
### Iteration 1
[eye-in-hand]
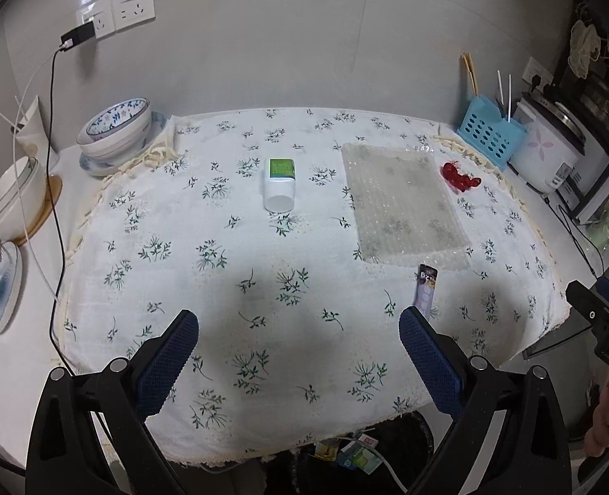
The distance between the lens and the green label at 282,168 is 31.0 cm.
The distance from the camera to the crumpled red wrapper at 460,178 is 38.8 cm.

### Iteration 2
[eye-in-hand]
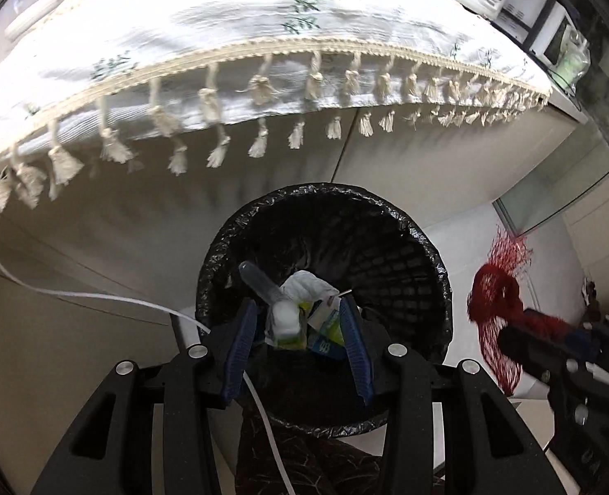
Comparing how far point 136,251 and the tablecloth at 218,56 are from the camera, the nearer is the tablecloth at 218,56.
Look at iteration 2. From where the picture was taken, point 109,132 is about 9.1 cm away.
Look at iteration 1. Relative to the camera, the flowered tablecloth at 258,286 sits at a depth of 26.7 cm.
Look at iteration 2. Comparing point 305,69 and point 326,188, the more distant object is point 326,188.
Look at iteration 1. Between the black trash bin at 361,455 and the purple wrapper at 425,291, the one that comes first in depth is the purple wrapper.
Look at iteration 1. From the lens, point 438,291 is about 28.2 cm away.
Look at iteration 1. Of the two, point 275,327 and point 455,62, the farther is point 455,62.
